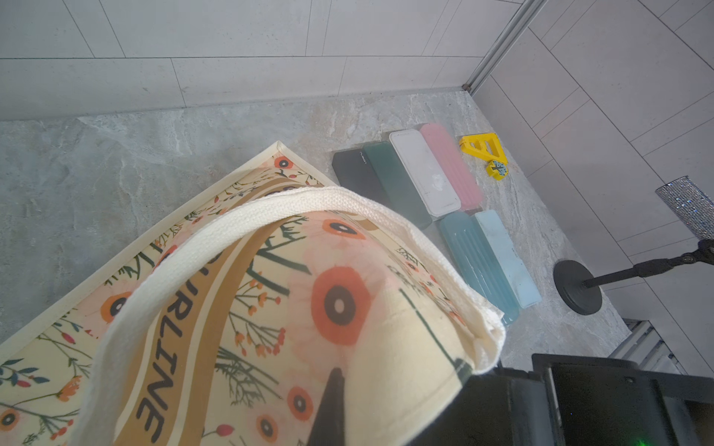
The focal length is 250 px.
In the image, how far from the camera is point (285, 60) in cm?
47.8

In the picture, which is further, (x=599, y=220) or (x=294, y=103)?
(x=599, y=220)

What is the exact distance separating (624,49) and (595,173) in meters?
0.246

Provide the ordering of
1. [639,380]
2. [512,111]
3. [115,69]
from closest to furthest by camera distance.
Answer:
1. [639,380]
2. [115,69]
3. [512,111]

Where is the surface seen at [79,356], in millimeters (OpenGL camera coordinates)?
(-286, -123, -264)

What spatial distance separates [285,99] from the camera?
526mm

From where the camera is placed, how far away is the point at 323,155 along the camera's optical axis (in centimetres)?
49.7

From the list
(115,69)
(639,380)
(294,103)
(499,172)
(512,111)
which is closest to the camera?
(639,380)

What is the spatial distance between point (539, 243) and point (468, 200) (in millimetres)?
215

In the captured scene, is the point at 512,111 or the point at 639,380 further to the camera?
the point at 512,111

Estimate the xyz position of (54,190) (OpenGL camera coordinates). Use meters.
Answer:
(-0.404, 0.056, -0.342)

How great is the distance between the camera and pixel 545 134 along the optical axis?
690 mm

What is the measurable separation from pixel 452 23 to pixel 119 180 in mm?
710

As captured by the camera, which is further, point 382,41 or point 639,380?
point 382,41

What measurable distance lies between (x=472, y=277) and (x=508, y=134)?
51.9 centimetres

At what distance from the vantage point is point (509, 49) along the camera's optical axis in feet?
2.246

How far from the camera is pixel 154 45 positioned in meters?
0.377

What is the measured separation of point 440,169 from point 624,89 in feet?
1.461

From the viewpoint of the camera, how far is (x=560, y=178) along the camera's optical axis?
0.681m

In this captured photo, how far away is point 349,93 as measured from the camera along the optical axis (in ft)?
1.984

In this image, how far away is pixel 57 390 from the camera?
0.817 feet

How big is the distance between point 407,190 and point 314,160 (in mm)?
190

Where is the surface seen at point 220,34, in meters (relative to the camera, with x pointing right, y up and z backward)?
(-0.205, 0.300, -0.401)
